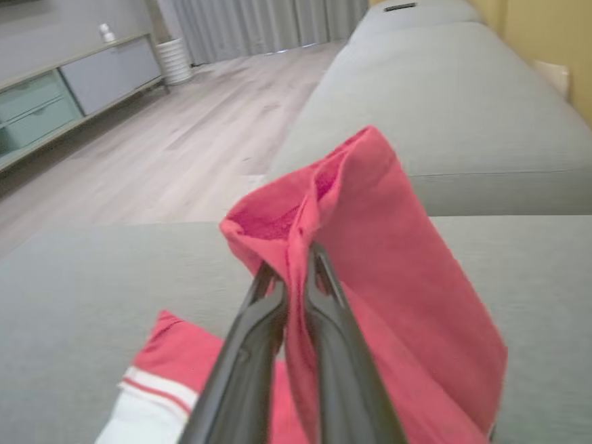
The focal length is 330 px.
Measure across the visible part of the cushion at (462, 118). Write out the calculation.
Real size ~ 51.6 cm
Endpoints: (296, 121), (580, 117)
Size in pixels = sqrt((580 - 296)**2 + (121 - 117)**2) = 284 px
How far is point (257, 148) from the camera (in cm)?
157.4
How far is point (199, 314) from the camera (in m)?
0.308
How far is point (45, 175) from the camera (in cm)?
193.3
